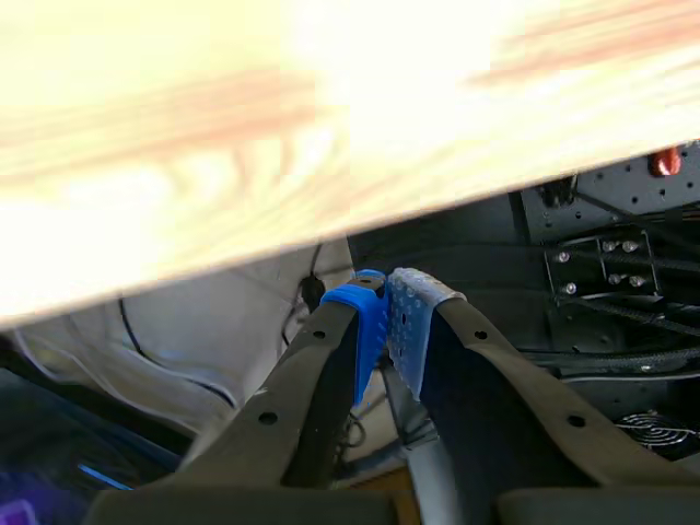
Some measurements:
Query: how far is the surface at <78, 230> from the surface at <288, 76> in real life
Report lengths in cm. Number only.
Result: 8.1
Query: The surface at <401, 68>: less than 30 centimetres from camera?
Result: yep
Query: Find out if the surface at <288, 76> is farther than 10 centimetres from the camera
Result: yep
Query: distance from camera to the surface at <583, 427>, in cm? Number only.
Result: 6.5
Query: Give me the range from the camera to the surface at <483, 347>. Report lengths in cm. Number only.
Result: 8.6
